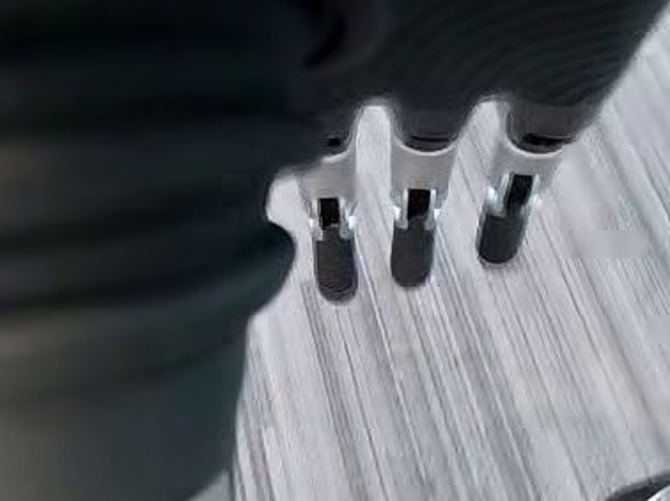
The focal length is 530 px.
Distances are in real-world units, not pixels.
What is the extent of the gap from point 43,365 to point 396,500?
54.6 cm

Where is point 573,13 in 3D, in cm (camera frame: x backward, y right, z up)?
(-7.1, 3.1, 3.1)

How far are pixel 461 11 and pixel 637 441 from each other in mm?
519

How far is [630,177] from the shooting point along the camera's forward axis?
0.552m

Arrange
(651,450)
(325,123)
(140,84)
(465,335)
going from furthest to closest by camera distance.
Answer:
(465,335)
(651,450)
(325,123)
(140,84)

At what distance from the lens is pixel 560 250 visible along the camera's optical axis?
55.4cm

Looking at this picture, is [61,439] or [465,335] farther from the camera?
[465,335]

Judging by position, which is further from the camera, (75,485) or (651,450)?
(651,450)

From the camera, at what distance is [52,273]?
0.051m

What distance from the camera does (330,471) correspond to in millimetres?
566

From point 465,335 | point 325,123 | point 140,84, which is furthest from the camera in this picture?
point 465,335

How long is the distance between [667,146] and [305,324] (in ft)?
1.450

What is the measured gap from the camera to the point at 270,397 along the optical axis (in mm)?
625

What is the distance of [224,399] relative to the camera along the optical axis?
65 millimetres

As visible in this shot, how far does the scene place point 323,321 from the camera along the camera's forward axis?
2.070ft

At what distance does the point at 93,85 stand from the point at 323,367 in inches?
23.00

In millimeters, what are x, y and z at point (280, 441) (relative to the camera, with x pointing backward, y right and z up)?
(-601, -62, -221)

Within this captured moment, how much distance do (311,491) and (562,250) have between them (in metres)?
0.379

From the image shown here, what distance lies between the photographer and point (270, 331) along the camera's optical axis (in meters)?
0.653

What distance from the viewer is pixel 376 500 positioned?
1.758 feet

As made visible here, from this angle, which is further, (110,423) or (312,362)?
(312,362)

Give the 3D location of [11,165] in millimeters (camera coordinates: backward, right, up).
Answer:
(-47, -26, 7)

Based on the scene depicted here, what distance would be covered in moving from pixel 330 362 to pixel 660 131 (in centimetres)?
43.7
